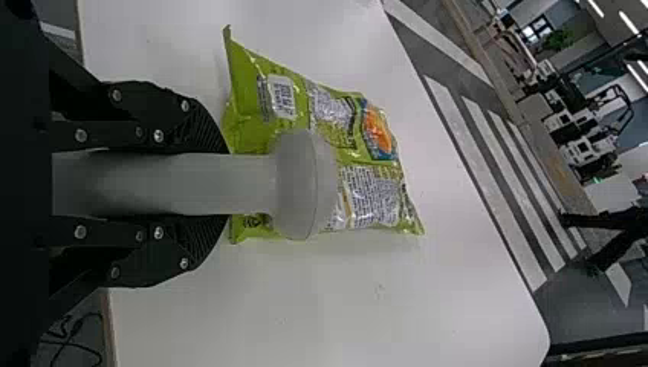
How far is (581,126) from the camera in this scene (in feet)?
26.100

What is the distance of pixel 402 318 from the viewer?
0.320 m

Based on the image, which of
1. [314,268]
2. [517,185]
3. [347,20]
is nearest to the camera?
[314,268]

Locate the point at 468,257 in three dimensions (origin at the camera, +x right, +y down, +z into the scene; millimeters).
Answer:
(199, 108, 474)

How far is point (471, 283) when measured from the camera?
446mm

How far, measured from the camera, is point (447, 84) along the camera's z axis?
3.882 metres

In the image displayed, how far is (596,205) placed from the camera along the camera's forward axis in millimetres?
6912

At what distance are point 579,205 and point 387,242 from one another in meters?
7.148

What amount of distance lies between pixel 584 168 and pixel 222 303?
32.317 feet

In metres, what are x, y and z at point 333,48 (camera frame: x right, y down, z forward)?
(0.007, -0.201, 0.498)

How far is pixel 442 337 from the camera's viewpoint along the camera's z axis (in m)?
0.349

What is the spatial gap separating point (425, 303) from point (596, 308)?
4743 mm

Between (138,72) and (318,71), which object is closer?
(138,72)

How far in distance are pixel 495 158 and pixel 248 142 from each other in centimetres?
408.1

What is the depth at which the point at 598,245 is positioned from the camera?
210.86 inches

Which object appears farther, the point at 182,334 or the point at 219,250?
the point at 219,250

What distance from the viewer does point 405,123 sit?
0.546 meters

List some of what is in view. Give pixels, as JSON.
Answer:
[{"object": "scanner", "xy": [306, 184]}, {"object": "green bag", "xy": [344, 115]}]
